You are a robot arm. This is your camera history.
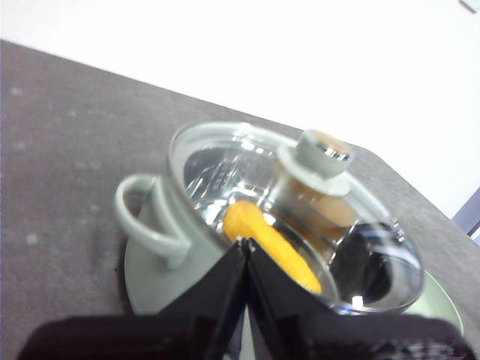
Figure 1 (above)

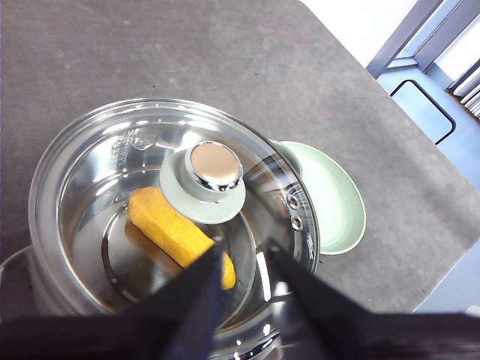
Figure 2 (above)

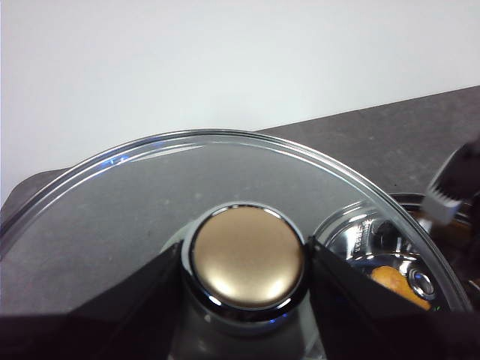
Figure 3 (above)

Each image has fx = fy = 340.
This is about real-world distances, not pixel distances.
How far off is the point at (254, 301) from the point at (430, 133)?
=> 78.4 centimetres
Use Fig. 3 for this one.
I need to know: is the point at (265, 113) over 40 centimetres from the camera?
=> yep
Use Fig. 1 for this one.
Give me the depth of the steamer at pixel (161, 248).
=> 21.4 centimetres
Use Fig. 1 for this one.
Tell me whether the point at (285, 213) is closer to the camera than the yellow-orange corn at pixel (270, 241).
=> nope
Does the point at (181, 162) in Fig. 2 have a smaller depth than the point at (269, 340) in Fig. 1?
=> nope
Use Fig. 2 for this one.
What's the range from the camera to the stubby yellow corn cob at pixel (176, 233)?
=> 33.6 centimetres
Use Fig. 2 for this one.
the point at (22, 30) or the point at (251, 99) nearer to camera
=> the point at (22, 30)
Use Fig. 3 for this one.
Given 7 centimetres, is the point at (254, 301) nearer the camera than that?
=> nope
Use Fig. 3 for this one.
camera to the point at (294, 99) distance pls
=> 84.6 centimetres
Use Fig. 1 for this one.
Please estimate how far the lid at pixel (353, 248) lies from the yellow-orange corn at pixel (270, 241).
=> 10.0 centimetres
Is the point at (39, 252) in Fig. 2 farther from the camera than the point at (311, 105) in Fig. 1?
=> nope
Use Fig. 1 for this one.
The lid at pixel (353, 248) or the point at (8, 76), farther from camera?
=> the point at (8, 76)
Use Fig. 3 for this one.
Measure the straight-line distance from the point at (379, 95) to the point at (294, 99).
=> 22.7 centimetres
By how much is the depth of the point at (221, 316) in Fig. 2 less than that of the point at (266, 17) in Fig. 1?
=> 46.1 centimetres
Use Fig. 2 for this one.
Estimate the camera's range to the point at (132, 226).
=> 36.1 centimetres
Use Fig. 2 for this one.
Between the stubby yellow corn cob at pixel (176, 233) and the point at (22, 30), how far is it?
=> 42.3 centimetres
